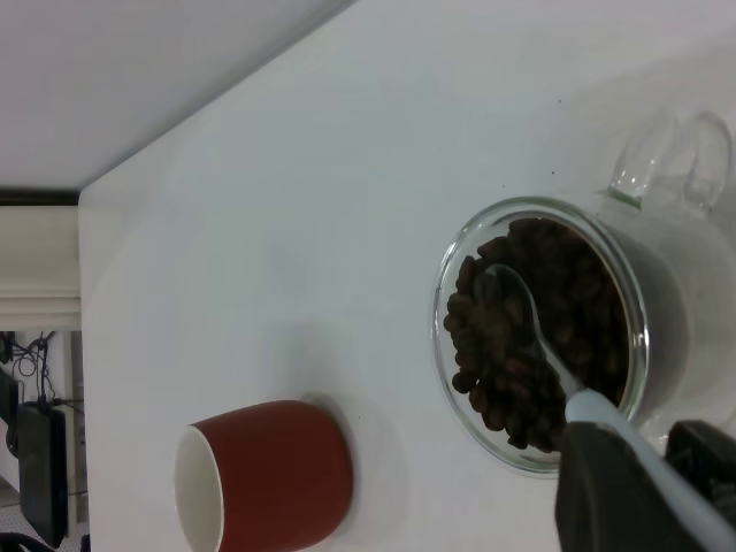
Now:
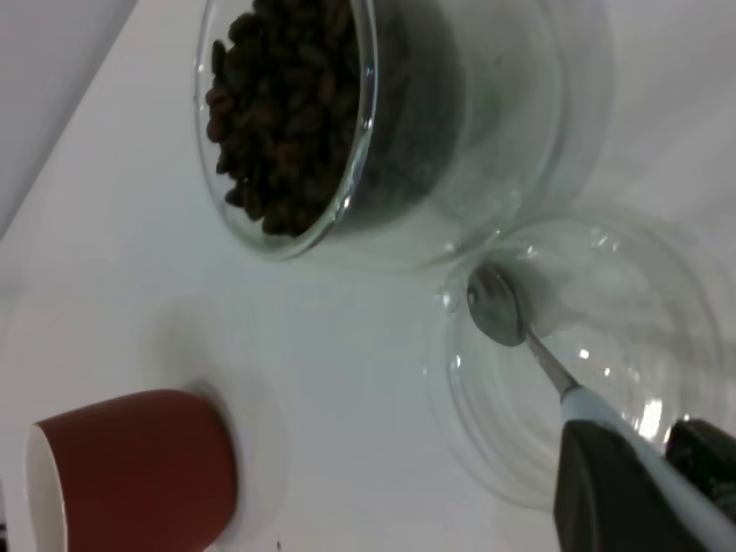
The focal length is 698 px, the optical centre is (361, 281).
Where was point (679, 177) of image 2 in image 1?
out of view
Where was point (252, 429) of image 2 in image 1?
[375, 460]
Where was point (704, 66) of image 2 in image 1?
out of view
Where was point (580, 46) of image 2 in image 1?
out of view
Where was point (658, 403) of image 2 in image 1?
out of view
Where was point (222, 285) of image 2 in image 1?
[365, 330]
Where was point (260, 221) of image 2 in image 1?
[481, 408]
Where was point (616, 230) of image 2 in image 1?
out of view
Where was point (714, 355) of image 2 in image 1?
out of view
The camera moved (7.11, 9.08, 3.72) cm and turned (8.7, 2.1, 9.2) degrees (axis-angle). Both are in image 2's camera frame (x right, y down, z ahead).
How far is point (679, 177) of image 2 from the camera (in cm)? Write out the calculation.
In image 1: out of view, so can't triangulate
Estimated depth ≈ 17.7 cm
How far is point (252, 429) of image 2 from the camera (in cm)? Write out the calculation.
In image 1: (375, 460)
Lens distortion: small
Corrected for the turn = (375, 460) rotated by (-8.7, -2.1, -9.2) degrees = (388, 575)
Disparity in y = 575 - 429 = 146 px
Pixels from centre = 575 - 281 = 294 px
Depth = (focal length * move down - pixels from centre * move ahead) / disparity = (698 * 9.08 - 294 * 3.72) / 146 = (6337.84 - 1093.68) / 146 = 5244.16 / 146 = 35.9 cm
